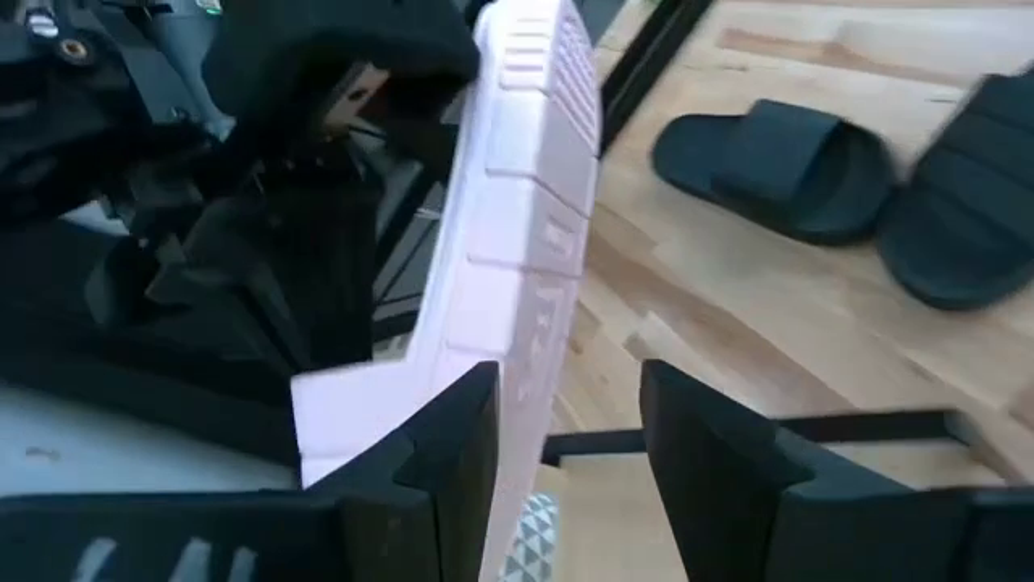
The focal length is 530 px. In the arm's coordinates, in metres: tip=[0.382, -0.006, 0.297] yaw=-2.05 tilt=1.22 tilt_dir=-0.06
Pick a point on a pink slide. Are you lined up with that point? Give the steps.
Pink slide: pixel (496, 307)
Where the gripper would land if lowered vertically: (991, 580)
Error right in the image: about -0.024 m
Error up in the image: about 0.030 m
Image right, in the arm's axes = (cos(yaw), sin(yaw)) = (cos(-2.05), sin(-2.05)) = (-0.461, -0.887)
Image up, in the arm's axes = (-sin(yaw), cos(yaw)) = (0.887, -0.461)
Move = error right * image right + error up * image up = -0.024 * (-0.461, -0.887) + 0.030 * (0.887, -0.461) = (0.038, 0.007) m
Goal = tip + move = (0.382, -0.006) + (0.038, 0.007) = (0.420, 0.001) m
Length of the move = sqrt(0.038^2 + 0.007^2) = 0.039 m
Lined up (within 0.02 m)? 0.039 >= 0.02, so no
